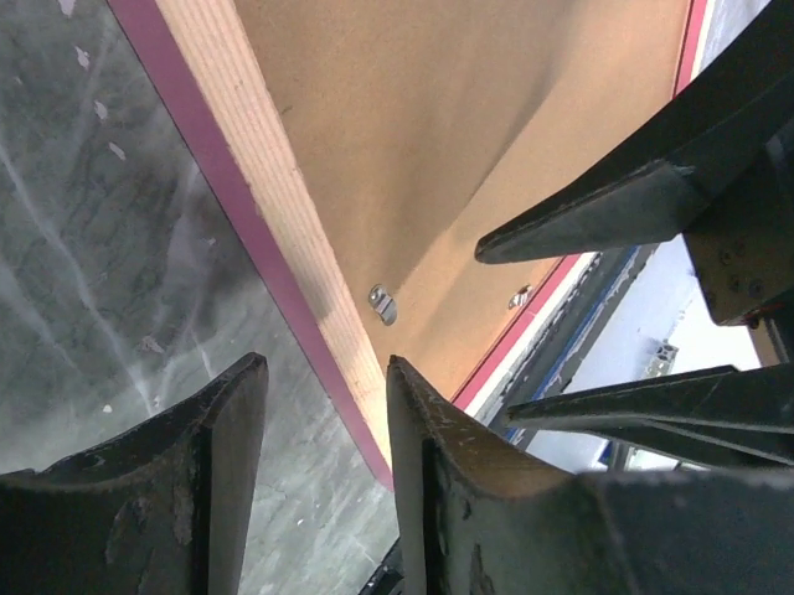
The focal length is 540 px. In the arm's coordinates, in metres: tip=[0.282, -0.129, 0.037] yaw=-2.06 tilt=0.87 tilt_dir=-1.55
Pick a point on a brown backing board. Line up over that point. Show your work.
Brown backing board: pixel (412, 112)
Where the gripper would land: (255, 321)
Offset right in the picture ≈ 0.058 m
Offset up in the picture ≈ 0.057 m
Picture right, in the arm's axes = (cos(yaw), sin(yaw)) = (cos(-2.06), sin(-2.06)) = (-0.470, -0.883)
Picture up, in the arm's axes = (-sin(yaw), cos(yaw)) = (0.883, -0.470)
Move = offset right × picture right + offset up × picture up = 0.058 × (-0.470, -0.883) + 0.057 × (0.883, -0.470) = (0.023, -0.078) m
Goal = tip + move = (0.282, -0.129) + (0.023, -0.078) = (0.305, -0.207) m
Length of the move = √(0.023² + (-0.078)²) = 0.081 m
Lined up before moving (within 0.02 m)? 0.081 ≥ 0.02, so no
